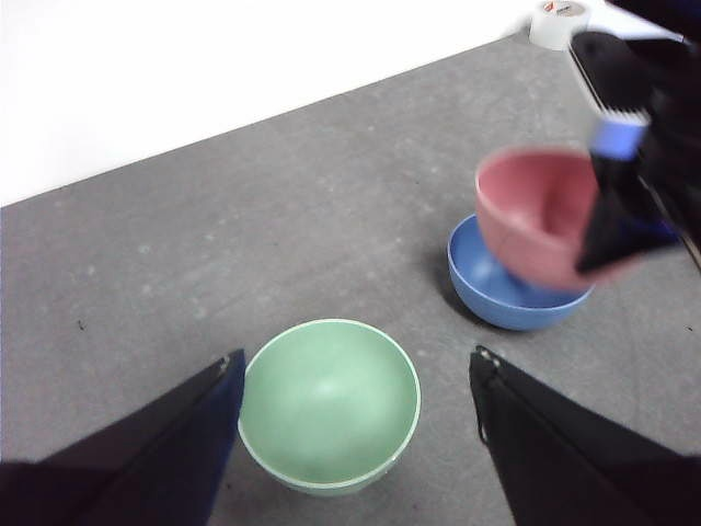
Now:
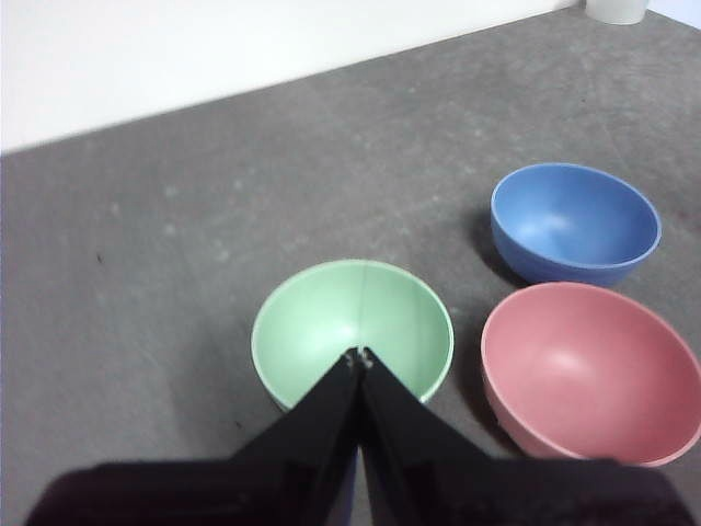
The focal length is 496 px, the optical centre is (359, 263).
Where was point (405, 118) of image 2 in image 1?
[366, 159]
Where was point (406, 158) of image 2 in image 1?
[369, 200]
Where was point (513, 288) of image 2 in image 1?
[473, 327]
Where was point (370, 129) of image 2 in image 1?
[333, 172]
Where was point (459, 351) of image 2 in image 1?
[428, 393]
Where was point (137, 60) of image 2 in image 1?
[101, 118]
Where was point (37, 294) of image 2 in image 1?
[23, 366]
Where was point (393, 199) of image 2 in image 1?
[359, 244]
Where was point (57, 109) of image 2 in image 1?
[24, 171]
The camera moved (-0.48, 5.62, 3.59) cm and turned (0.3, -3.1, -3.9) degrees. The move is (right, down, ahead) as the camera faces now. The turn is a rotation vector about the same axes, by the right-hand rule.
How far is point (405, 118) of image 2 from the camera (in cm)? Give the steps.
In image 1: (366, 159)
Lens distortion: small
With the camera's turn undone = (366, 159) rotated by (-0.3, 3.1, 3.9) degrees = (400, 163)
Shift in y = 163 - 118 = 45 px
Pixels from centre = 163 - 263 = -100 px
Depth = (focal length * move down - pixels from centre * move ahead) / shift = (496 * 5.62 - (-100) * 3.59) / 45 = (2787.52 - (-359)) / 45 = 3146.52 / 45 = 69.9 cm
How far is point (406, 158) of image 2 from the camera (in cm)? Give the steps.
In image 1: (369, 200)
Lens distortion: small
With the camera's turn undone = (369, 200) rotated by (-0.3, 3.1, 3.9) degrees = (400, 204)
Shift in y = 204 - 158 = 46 px
Pixels from centre = 204 - 263 = -59 px
Depth = (focal length * move down - pixels from centre * move ahead) / shift = (496 * 5.62 - (-59) * 3.59) / 46 = (2787.52 - (-211.81)) / 46 = 2999.33 / 46 = 65.2 cm
